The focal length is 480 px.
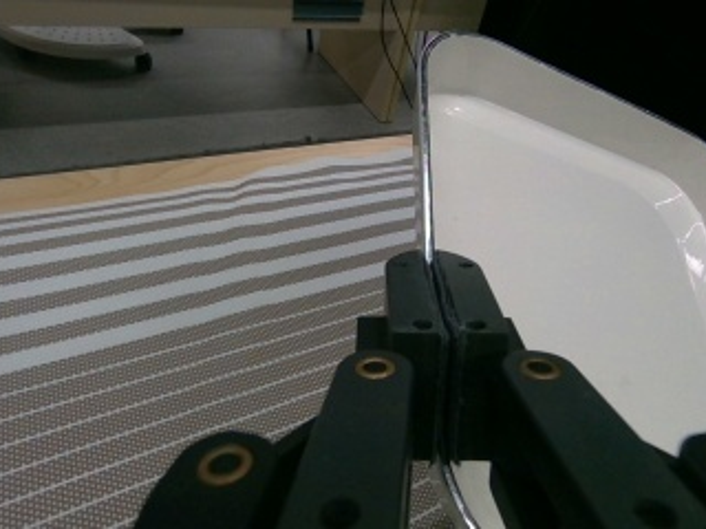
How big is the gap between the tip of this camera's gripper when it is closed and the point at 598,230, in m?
0.099

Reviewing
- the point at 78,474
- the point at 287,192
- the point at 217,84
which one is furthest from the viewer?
the point at 217,84

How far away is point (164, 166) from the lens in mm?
396

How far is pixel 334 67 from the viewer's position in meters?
1.848

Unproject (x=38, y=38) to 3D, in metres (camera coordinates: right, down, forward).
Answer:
(-0.915, -0.660, 1.442)

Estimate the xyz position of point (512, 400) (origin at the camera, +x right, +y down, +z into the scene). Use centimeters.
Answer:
(2.2, 1.8, 6.4)

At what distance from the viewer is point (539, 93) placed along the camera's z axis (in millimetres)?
181

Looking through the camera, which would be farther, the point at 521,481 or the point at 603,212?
the point at 603,212

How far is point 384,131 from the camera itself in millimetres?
1614

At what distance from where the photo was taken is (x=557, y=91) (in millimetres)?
181

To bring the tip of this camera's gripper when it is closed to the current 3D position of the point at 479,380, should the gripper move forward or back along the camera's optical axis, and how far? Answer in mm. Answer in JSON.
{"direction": "back", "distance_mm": 39}

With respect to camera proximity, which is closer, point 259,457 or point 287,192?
point 259,457

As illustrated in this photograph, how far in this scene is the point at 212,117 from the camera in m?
1.489

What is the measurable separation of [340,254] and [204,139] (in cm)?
121.0

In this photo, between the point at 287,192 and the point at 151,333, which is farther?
the point at 287,192

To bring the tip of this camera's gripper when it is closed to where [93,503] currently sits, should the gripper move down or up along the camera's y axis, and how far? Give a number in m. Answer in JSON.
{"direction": "down", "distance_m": 0.091}

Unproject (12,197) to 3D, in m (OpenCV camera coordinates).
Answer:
(-0.236, -0.047, 0.345)

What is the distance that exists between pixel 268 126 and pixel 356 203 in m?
1.237

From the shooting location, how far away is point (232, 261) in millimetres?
306

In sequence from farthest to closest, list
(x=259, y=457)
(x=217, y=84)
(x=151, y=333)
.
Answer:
(x=217, y=84)
(x=151, y=333)
(x=259, y=457)

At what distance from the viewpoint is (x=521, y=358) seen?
6.9cm

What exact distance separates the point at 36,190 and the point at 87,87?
4.469 ft

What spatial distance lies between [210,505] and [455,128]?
0.156m

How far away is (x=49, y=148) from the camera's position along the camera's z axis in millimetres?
1263

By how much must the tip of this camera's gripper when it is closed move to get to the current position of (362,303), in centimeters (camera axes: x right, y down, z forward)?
(-1.0, 1.7, 18.6)

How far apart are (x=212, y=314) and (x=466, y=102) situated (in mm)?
179

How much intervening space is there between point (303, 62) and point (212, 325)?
1.790 m
